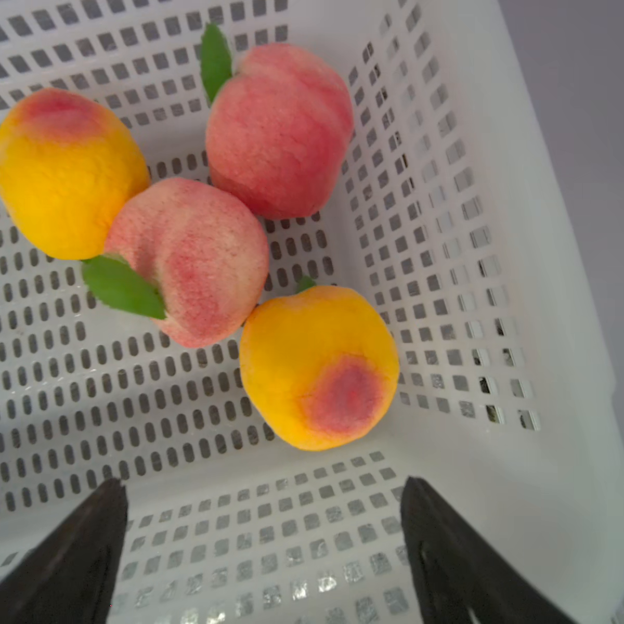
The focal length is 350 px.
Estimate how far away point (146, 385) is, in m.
0.203
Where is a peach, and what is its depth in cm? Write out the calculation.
Pixel: (186, 235)
Edge pixels: (155, 284), (253, 215)
Size in the image = sqrt((253 - 155)^2 + (284 - 215)^2) = 120 px
True size: about 5.0 cm
Depth = focal length * true size / size in the image = 350 * 5.0 / 120 = 14.6 cm
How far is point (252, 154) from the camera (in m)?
0.150
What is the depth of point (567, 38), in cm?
21.9
